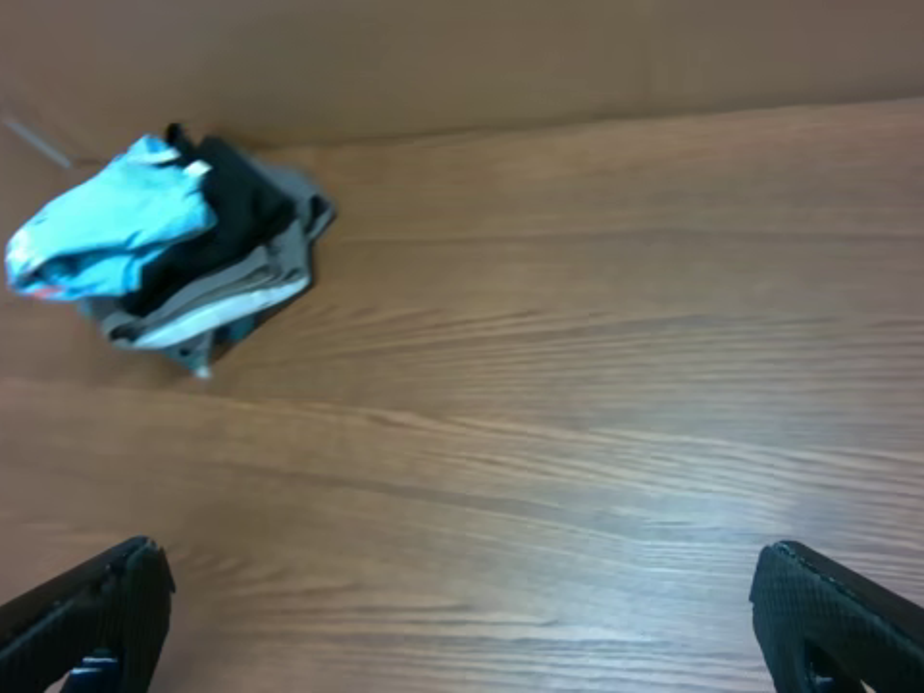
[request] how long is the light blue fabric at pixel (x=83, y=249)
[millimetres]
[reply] 240 mm end to end.
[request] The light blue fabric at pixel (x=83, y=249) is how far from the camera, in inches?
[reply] The camera is 24.1 in from the light blue fabric at pixel (x=83, y=249).
